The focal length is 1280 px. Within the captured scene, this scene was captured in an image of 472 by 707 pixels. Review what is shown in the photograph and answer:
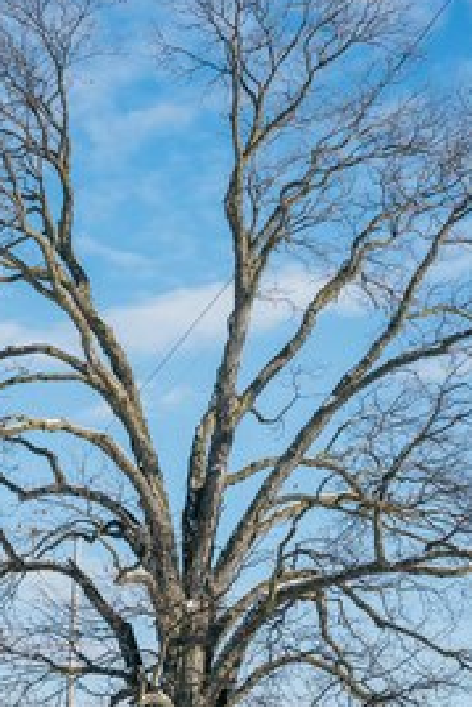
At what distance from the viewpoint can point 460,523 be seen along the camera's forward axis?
1324cm

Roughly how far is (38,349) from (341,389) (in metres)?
3.50

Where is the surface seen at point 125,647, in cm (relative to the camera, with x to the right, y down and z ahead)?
(-119, 316, 1387)

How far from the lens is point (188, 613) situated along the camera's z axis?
13739 mm

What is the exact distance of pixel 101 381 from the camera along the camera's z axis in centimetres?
1502

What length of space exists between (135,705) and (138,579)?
1284mm

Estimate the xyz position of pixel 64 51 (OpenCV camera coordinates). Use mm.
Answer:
(-2048, -3604, 15210)

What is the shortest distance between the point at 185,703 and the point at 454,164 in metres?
6.64

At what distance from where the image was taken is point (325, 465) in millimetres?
14049

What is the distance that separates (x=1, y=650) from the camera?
1306 centimetres

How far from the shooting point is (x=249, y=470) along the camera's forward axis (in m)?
15.0

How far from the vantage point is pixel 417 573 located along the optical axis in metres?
13.7

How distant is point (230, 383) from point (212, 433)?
63 cm

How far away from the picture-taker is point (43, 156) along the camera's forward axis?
604 inches

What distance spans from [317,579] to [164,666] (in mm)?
1874

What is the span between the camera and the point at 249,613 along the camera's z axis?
14.2 meters

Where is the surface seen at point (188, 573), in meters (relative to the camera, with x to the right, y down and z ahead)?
(-0.54, 2.50, 14.63)
